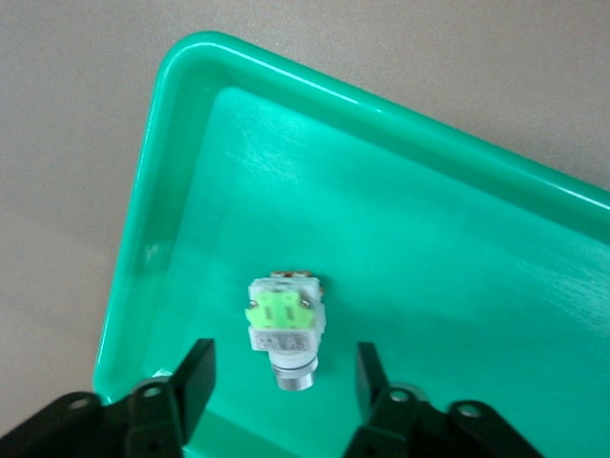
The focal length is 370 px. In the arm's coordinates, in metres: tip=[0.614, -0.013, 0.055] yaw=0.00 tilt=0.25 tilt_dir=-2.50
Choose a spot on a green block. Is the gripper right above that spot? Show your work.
Green block: at (285, 323)
Spot straight below the gripper: (299, 338)
Gap right in the picture ≈ -0.007 m
Gap up in the picture ≈ 0.008 m
Picture right, in the arm's axes = (cos(yaw), sin(yaw)) = (cos(0.00), sin(0.00)) = (1.000, 0.000)
Picture up, in the arm's axes = (-sin(yaw), cos(yaw)) = (0.000, 1.000)
Move = gap right * picture right + gap up * picture up = -0.007 * (1.000, 0.000) + 0.008 * (0.000, 1.000) = (-0.007, 0.008) m
Goal = tip + move = (0.614, -0.013) + (-0.007, 0.008) = (0.607, -0.005) m
Length of the move = sqrt((-0.007)^2 + 0.008^2) = 0.011 m
Lined up (within 0.02 m)? 0.011 < 0.02, so yes
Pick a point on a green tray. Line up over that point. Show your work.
Green tray: at (181, 172)
Spot straight below the gripper: (299, 338)
Gap right in the picture ≈ -0.069 m
Gap up in the picture ≈ 0.085 m
Picture right, in the arm's axes = (cos(yaw), sin(yaw)) = (cos(0.00), sin(0.00)) = (1.000, 0.000)
Picture up, in the arm's axes = (-sin(yaw), cos(yaw)) = (0.000, 1.000)
Move = gap right * picture right + gap up * picture up = -0.069 * (1.000, 0.000) + 0.085 * (0.000, 1.000) = (-0.069, 0.085) m
Goal = tip + move = (0.614, -0.013) + (-0.069, 0.085) = (0.545, 0.072) m
Length of the move = sqrt((-0.069)^2 + 0.085^2) = 0.109 m
Lined up before the move (within 0.02 m)? 0.109 >= 0.02, so no
